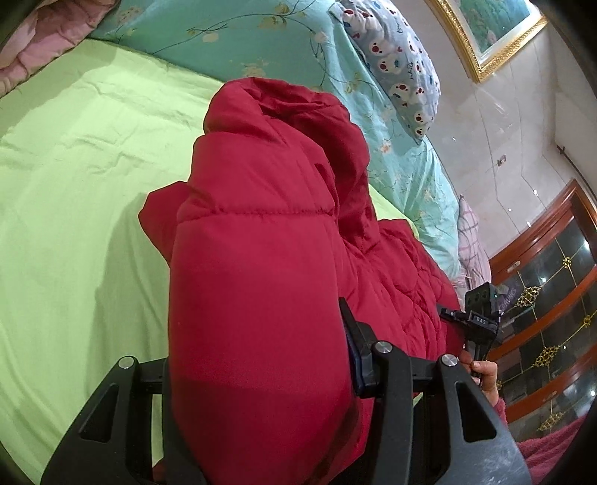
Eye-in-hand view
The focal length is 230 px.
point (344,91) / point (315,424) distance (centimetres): 62.5
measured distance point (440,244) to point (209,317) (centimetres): 120.9
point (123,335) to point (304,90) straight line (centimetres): 25.3
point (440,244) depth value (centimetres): 97.8
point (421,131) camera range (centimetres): 64.5
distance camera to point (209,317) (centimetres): 7.0
